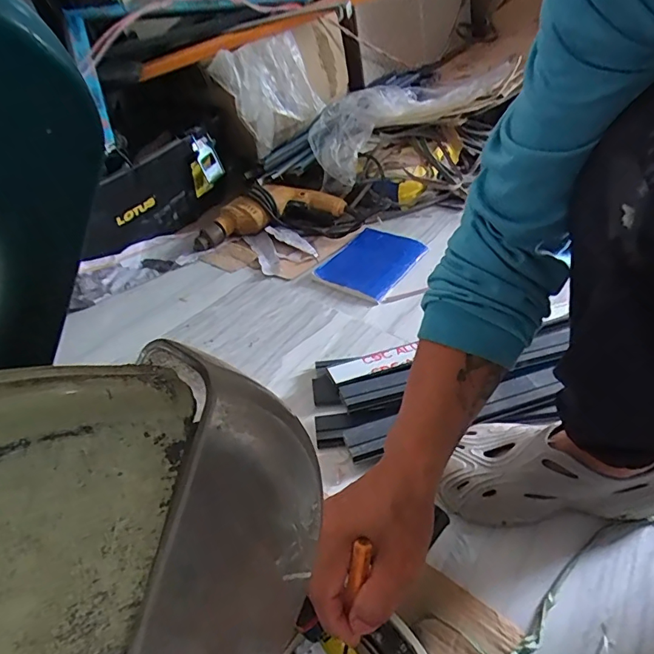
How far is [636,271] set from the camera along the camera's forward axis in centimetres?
27.1

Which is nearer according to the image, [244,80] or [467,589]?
[467,589]

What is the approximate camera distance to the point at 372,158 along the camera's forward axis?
1.07 metres

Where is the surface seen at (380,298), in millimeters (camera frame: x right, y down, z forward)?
(95, -51, 842)

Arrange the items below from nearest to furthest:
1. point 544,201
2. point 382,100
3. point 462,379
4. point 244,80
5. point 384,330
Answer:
1. point 544,201
2. point 462,379
3. point 384,330
4. point 244,80
5. point 382,100

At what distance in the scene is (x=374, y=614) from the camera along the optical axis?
305 mm

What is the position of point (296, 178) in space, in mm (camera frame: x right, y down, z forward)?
(-69, -340, 1087)

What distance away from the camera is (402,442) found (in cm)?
36.1

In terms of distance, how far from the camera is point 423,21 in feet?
4.89

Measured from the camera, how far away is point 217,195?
1159mm

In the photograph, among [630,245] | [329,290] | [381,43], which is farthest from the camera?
[381,43]

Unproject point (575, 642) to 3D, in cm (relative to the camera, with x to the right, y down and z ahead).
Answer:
(22.9, 29.1, 43.7)

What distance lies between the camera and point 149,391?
4.53 inches

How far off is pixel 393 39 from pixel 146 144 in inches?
30.91

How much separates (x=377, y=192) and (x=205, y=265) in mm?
404

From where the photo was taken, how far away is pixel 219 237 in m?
1.02

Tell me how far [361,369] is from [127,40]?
860mm

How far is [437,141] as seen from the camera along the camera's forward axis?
3.688 ft

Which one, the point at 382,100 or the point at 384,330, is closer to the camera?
the point at 384,330

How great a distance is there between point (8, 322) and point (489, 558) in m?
0.51

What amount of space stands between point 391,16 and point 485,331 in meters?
1.35

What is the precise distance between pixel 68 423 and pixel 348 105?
1.18 meters

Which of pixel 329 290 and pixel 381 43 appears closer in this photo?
pixel 329 290
